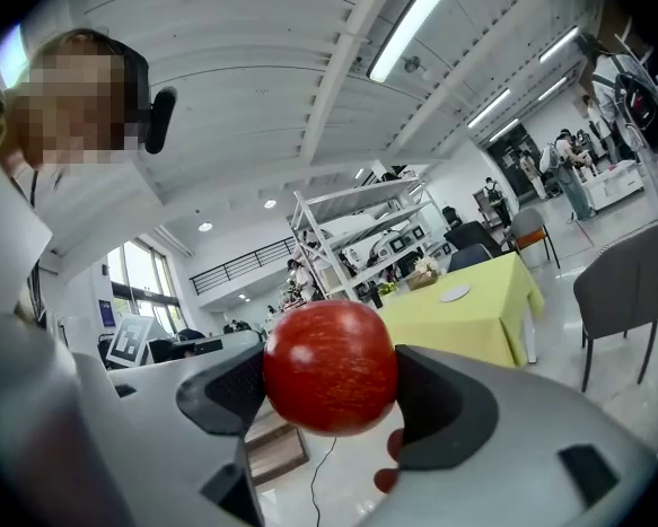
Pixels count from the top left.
- What's the z-distance of the small white plate located at (456, 296) from the camera (metres)? Digits only.
= 0.69
- Is the spot at (264, 251) further away from the camera than the spot at (461, 349)? Return a boolean.
= true
- Say the depth of the spot at (432, 289). I need it in metres. Digits only.
= 0.99
- Please tell me the depth of the spot at (462, 218) as seen from the camera. I need it in metres. Digits only.
= 4.76
- depth check: the spot at (473, 323) vs the spot at (387, 296), which is farther
= spot at (387, 296)
